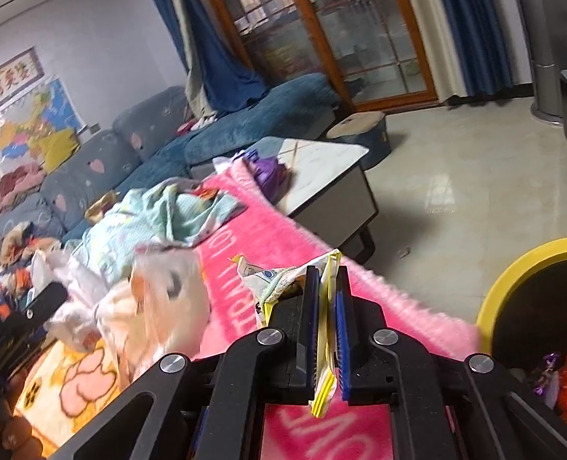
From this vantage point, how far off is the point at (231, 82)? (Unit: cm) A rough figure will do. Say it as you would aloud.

Two hundred forty-three centimetres

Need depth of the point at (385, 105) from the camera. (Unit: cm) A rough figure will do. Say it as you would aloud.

Two hundred nineteen centimetres

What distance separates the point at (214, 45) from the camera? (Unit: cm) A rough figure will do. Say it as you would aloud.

Two hundred thirty-three centimetres

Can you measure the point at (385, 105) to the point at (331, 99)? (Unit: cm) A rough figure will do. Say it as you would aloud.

Forty-four centimetres

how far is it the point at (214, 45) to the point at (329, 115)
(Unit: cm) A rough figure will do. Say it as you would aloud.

One hundred twenty-three centimetres

